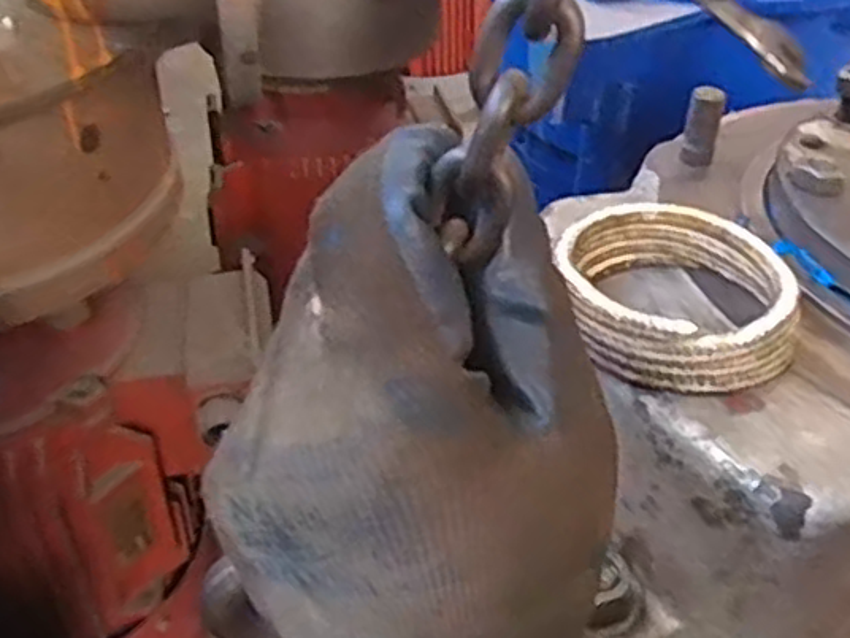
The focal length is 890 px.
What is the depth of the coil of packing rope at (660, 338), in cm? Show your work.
Edge pixels: (568, 297), (800, 297)
True size ~ 8.2 cm
Size in the image = 800 - 568 = 232 px
Distance = focal length * true size / size in the image = 890 * 8.2 / 232 = 31.5 cm
